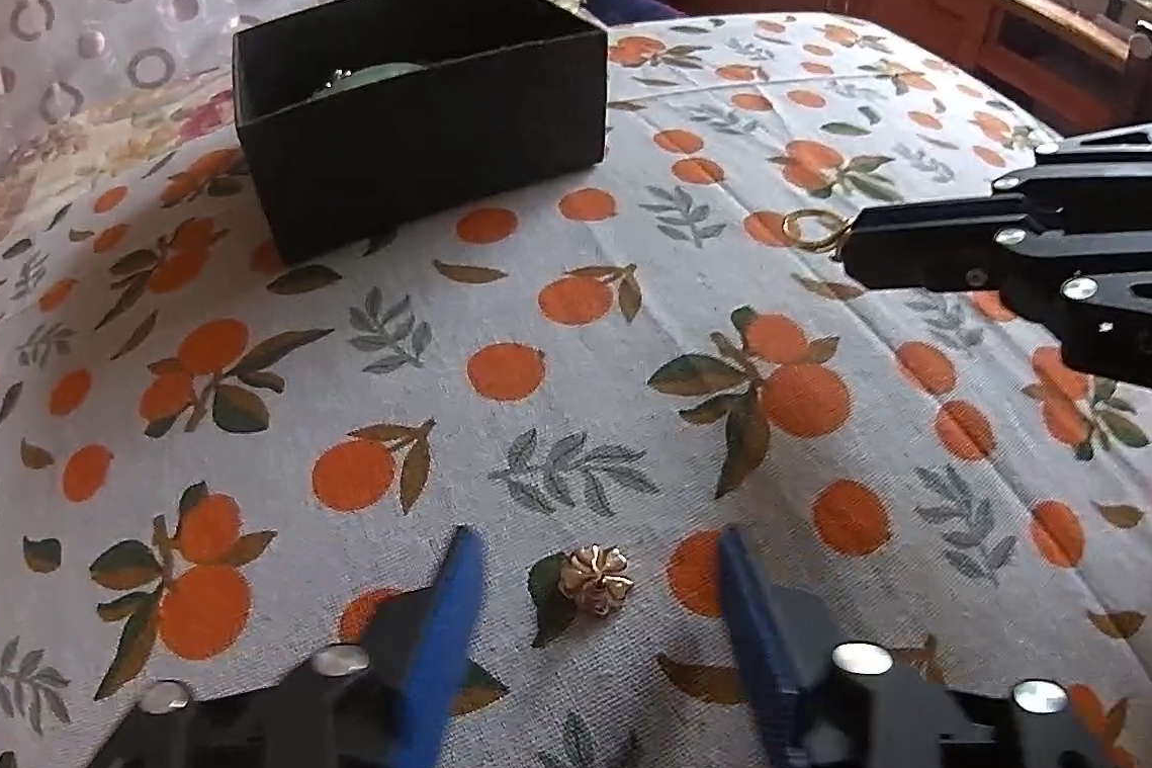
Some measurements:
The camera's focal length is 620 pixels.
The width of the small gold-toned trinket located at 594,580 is 1.5 cm.
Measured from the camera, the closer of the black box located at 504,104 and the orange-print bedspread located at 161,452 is the orange-print bedspread.
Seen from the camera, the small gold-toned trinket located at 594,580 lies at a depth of 12.6 cm.
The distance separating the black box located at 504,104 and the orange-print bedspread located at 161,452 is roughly 15.4 cm.
